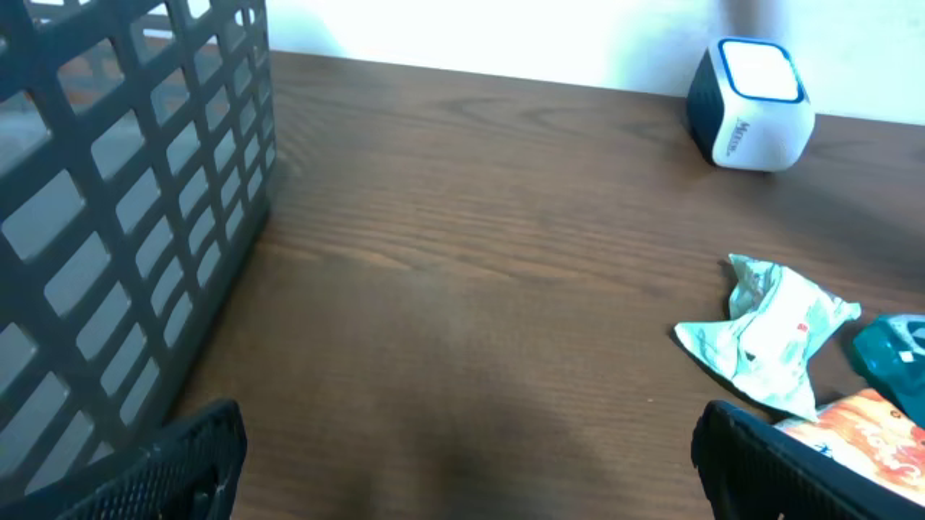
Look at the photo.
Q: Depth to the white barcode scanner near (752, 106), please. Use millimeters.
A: The distance between the lens and the white barcode scanner near (752, 106) is 416 millimeters.
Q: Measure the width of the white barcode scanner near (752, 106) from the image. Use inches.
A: In reality, the white barcode scanner near (752, 106) is 4.6 inches wide.
